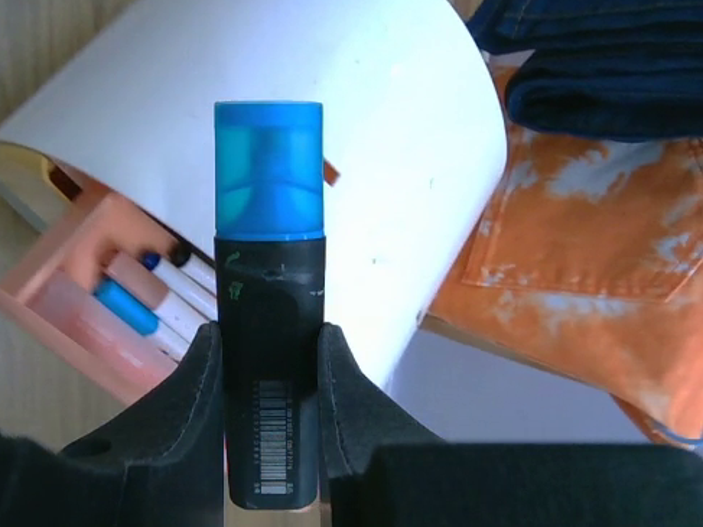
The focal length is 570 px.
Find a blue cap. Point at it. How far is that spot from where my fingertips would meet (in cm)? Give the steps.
Where the fingertips would meet: at (276, 336), depth ~ 14.9 cm
Blue cap: at (270, 175), depth ~ 13.2 cm
Forward = object depth - fingertip depth = 13.2 - 14.9 = -1.7 cm
Right of the fingertips ~ -0.1 cm
Down from the fingertips ~ -4.0 cm
Straight-line distance = sqrt(forward**2 + right**2 + down**2) = sqrt((-1.7)**2 + (-0.1)**2 + (-4.0)**2) = 4.3 cm
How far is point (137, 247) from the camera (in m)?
0.243
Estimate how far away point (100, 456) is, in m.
0.038
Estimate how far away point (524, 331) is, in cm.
38.2
